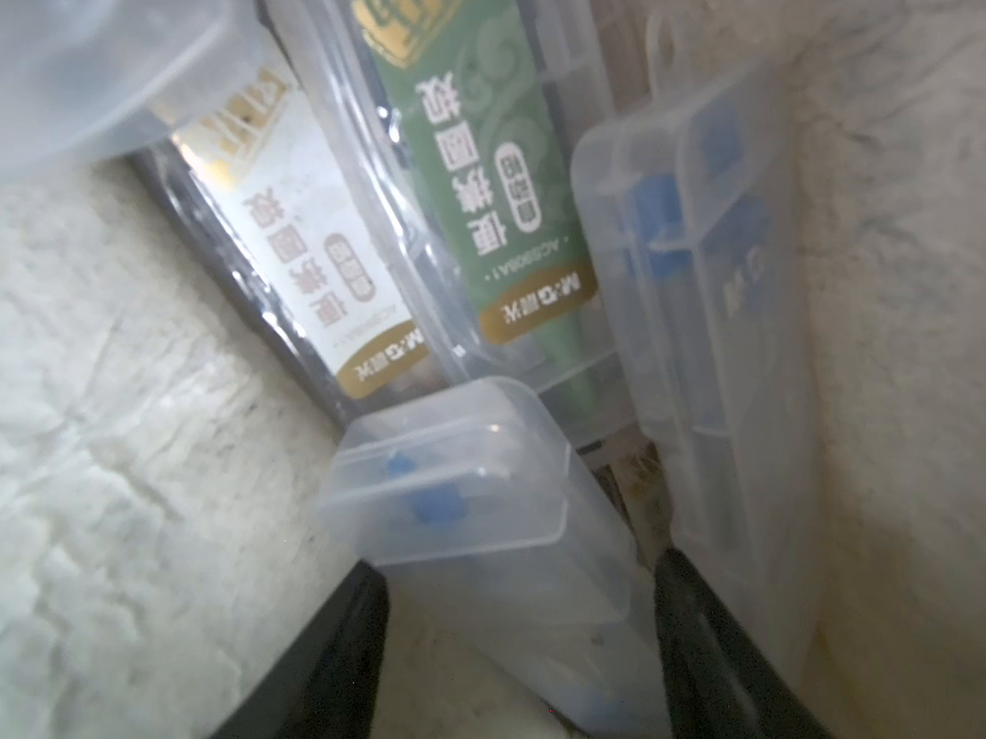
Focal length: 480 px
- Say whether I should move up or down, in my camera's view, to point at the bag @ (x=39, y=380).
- Up.
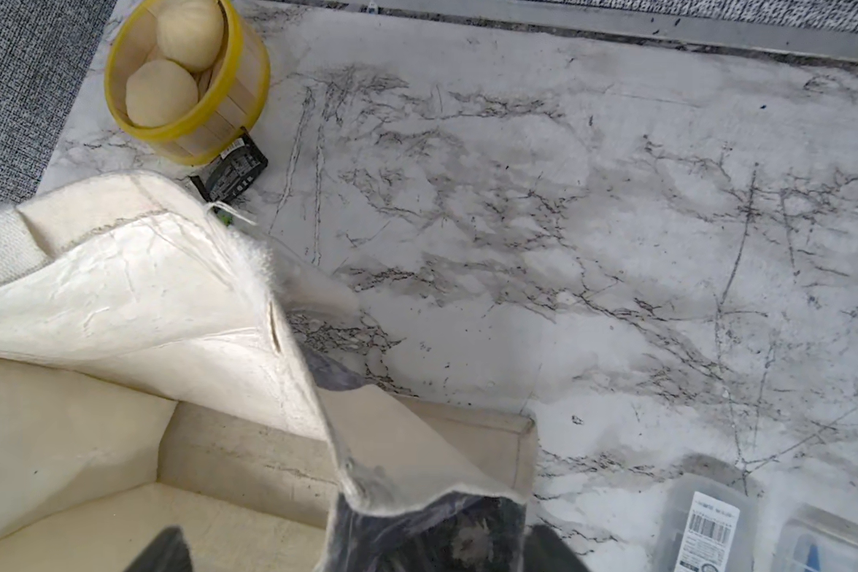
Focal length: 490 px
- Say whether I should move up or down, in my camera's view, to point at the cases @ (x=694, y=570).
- Down.
